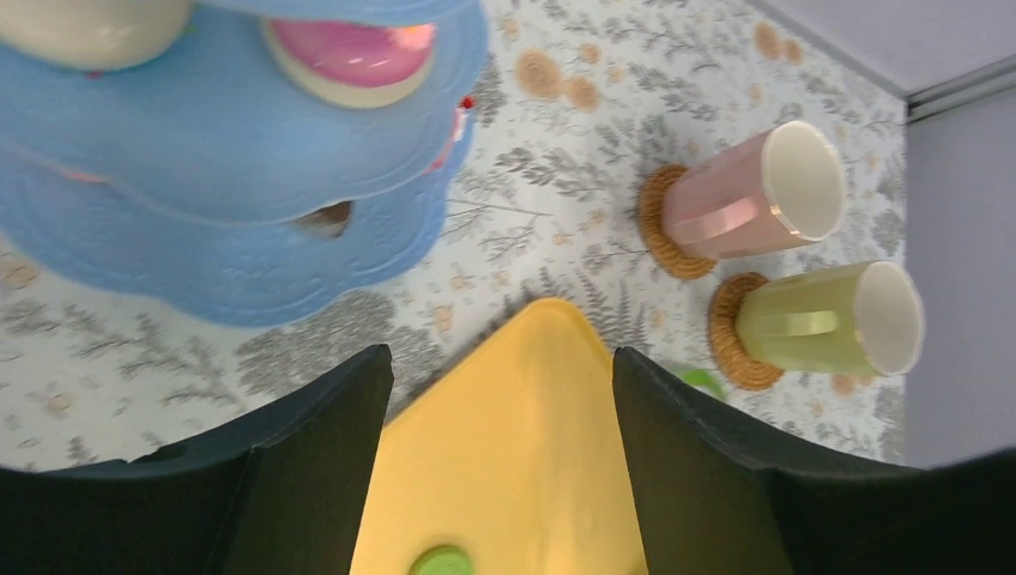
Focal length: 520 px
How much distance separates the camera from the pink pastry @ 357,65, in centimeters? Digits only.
19.7
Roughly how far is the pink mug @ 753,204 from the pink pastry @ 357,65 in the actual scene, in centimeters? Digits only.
25.2
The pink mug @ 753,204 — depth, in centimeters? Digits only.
32.7
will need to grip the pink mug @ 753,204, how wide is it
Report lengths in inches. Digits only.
2.9
